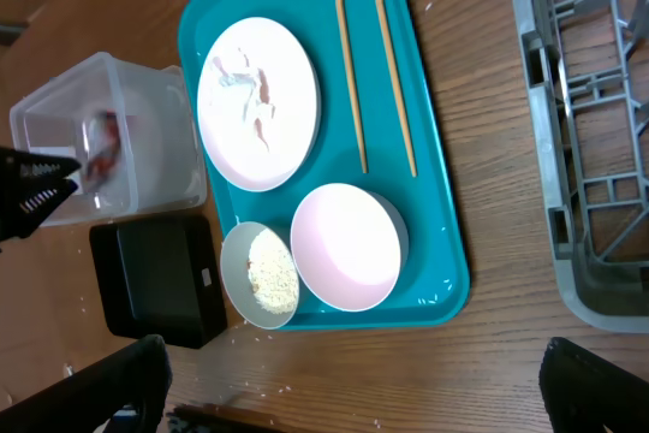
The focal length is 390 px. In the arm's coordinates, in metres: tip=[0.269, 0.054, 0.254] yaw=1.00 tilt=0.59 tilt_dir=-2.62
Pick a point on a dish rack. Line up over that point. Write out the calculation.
Dish rack: at (597, 241)
Spot straight below the gripper: (521, 212)
Gap right in the picture ≈ 0.056 m
Gap up in the picture ≈ -0.014 m
Picture right, in the arm's axes = (cos(yaw), sin(yaw)) = (cos(1.00), sin(1.00)) = (0.540, 0.841)
Picture up, in the arm's axes = (-sin(yaw), cos(yaw)) = (-0.841, 0.540)
Move = gap right × picture right + gap up × picture up = 0.056 × (0.540, 0.841) + (-0.014) × (-0.841, 0.540) = (0.042, 0.040) m
Goal = tip + move = (0.269, 0.054) + (0.042, 0.040) = (0.311, 0.094) m
Distance to move = √(0.042² + 0.040²) = 0.058 m
Lined up before the move (within 0.02 m)? 0.058 ≥ 0.02, so no
